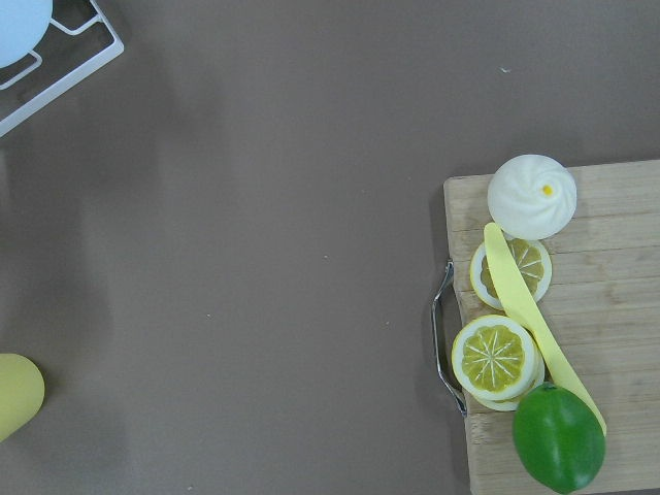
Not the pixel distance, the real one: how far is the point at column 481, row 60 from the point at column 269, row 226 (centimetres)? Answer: Just about 20.9 centimetres.
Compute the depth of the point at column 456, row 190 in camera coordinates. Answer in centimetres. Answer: About 35.5 centimetres from the camera.
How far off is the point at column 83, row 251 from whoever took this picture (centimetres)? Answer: It's roughly 37.5 centimetres from the lens.
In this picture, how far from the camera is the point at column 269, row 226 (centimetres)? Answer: 37.3 centimetres.
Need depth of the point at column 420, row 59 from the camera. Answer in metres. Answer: I'd estimate 0.374 metres.
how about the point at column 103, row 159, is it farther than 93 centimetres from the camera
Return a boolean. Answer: false
